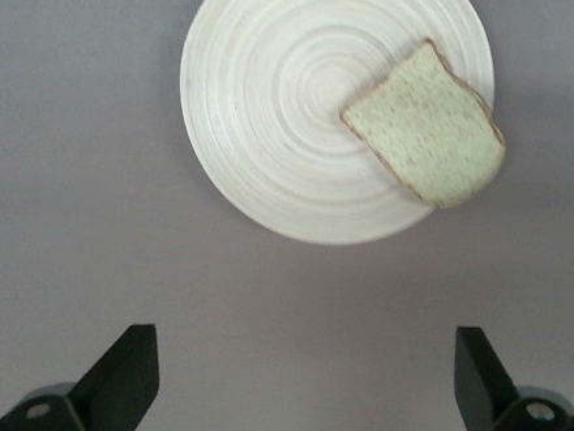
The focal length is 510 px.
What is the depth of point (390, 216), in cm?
53.1
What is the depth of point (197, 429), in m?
0.598
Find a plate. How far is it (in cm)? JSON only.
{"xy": [283, 95], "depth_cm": 51.5}
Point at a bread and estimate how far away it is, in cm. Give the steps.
Location: (428, 126)
Endpoints: (383, 78), (482, 188)
Span in pixels = √((482 - 383)² + (188 - 78)²) = 148 px
True span ≈ 14.2 cm
Depth = focal length · true span / span in pixels = 510 · 14.2 / 148 = 48.9 cm
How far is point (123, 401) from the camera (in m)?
0.127
